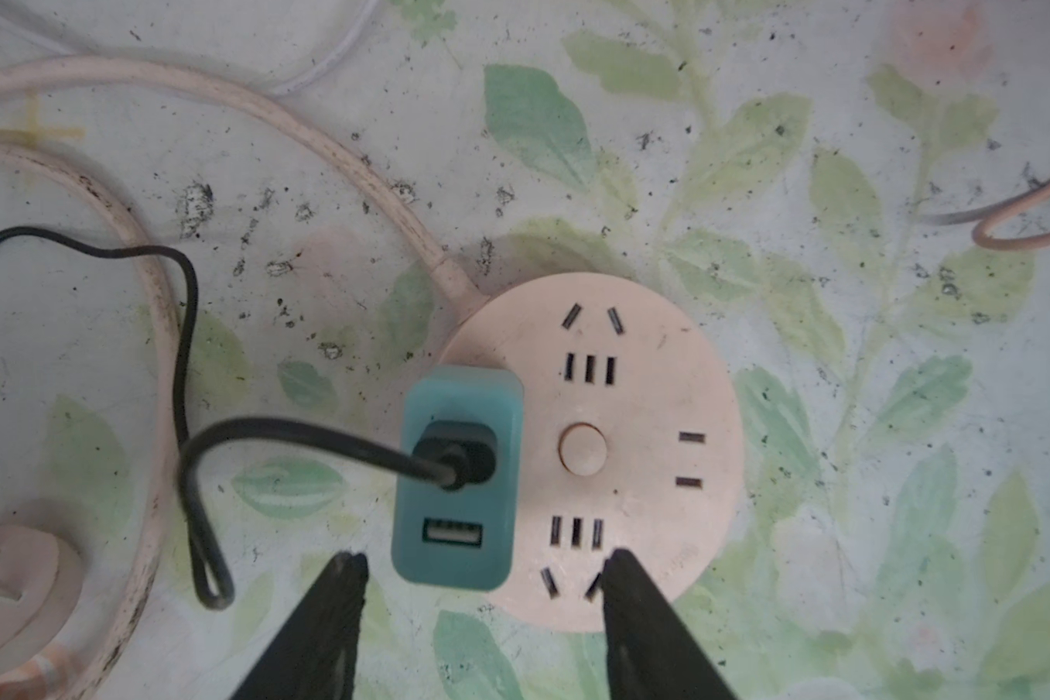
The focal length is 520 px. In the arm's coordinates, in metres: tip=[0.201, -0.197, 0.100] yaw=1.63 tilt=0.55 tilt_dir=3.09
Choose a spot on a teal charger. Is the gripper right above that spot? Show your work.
Teal charger: at (454, 566)
Spot straight below the gripper: (476, 558)
Offset right in the picture ~ -0.004 m
Offset up in the picture ~ -0.002 m
Picture right, in the arm's axes = (cos(yaw), sin(yaw)) = (cos(1.63), sin(1.63)) = (-0.059, 0.998)
Picture up, in the arm's axes = (-sin(yaw), cos(yaw)) = (-0.998, -0.059)
Move = offset right * picture right + offset up * picture up = -0.004 * (-0.059, 0.998) + (-0.002) * (-0.998, -0.059) = (0.002, -0.004) m
Goal = tip + move = (0.201, -0.197) + (0.002, -0.004) = (0.203, -0.201) m
Distance to move = sqrt(0.002**2 + (-0.004)**2) = 0.004 m
Lined up (within 0.02 m)? 0.004 < 0.02, so yes
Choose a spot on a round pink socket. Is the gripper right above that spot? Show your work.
Round pink socket: at (637, 453)
Spot straight below the gripper: (476, 558)
Offset right in the picture ~ 0.052 m
Offset up in the picture ~ 0.010 m
Picture right, in the arm's axes = (cos(yaw), sin(yaw)) = (cos(1.63), sin(1.63)) = (-0.059, 0.998)
Picture up, in the arm's axes = (-sin(yaw), cos(yaw)) = (-0.998, -0.059)
Move = offset right * picture right + offset up * picture up = 0.052 * (-0.059, 0.998) + 0.010 * (-0.998, -0.059) = (-0.013, 0.051) m
Goal = tip + move = (0.201, -0.197) + (-0.013, 0.051) = (0.188, -0.146) m
Distance to move = sqrt((-0.013)**2 + 0.051**2) = 0.053 m
Lined up (within 0.02 m)? 0.053 >= 0.02, so no
